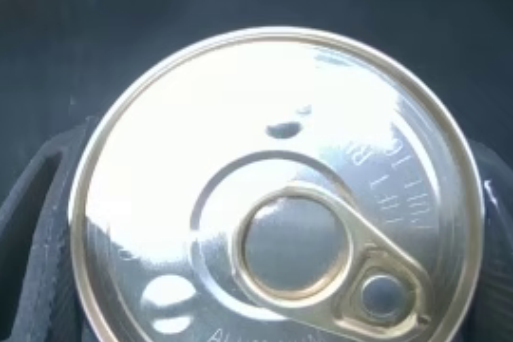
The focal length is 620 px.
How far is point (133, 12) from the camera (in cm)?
14.4
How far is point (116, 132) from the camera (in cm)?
10.7
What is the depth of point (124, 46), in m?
0.14
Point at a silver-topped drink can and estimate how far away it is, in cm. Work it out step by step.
Pixel: (270, 228)
Endpoints: (71, 233), (481, 233)
Apparent size = 481 - 71 = 410 px
Physical size ≈ 7.0 cm
Distance from the camera = focal length * physical size / apparent size = 620 * 7.0 / 410 = 10.6 cm
